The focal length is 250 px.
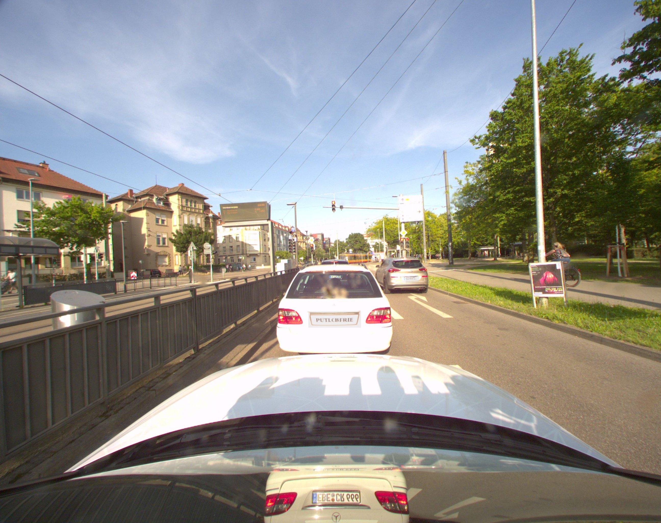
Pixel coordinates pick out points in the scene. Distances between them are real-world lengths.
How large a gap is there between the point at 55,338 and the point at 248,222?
220 inches

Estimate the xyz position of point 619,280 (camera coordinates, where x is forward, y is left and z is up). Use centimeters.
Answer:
(981, -1128, -79)

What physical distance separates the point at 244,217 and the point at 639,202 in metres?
16.2

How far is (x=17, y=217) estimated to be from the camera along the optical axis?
30871 millimetres

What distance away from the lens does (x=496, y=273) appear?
15.7 metres

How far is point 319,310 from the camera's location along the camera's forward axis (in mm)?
3412

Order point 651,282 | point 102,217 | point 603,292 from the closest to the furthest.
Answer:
point 603,292
point 651,282
point 102,217

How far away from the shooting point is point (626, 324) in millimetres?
4704

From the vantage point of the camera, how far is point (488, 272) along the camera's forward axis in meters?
17.3

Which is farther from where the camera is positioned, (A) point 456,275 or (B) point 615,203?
(A) point 456,275

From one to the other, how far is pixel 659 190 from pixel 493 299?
6.77 meters

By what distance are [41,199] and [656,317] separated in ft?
177

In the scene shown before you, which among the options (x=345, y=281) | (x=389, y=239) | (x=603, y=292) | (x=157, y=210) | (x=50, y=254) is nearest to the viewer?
(x=345, y=281)

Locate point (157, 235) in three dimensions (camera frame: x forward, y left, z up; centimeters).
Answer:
(4565, 3280, 443)

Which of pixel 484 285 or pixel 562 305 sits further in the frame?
pixel 484 285

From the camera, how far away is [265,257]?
78.8m

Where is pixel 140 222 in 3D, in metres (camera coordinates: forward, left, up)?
(44.34, 34.86, 6.68)

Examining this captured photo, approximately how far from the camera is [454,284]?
11.9 meters

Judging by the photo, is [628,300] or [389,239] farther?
[389,239]

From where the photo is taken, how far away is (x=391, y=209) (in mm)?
19300

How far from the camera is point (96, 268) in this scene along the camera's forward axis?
35.9 m

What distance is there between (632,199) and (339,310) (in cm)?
1463

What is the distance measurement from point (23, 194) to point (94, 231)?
14400 millimetres
